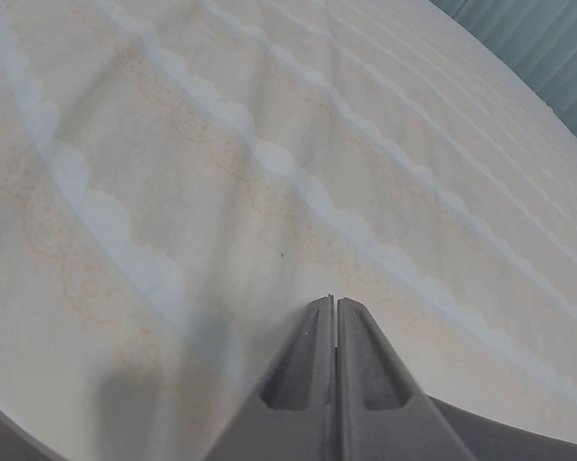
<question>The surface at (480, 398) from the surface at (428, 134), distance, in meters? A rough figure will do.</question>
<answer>Looks like 0.19m.</answer>
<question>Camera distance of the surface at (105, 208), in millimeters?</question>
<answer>I'd say 94mm.</answer>
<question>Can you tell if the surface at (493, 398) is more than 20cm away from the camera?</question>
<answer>nope</answer>
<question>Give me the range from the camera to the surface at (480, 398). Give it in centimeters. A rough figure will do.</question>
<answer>11cm.</answer>
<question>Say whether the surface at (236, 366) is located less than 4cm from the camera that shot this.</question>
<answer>nope</answer>
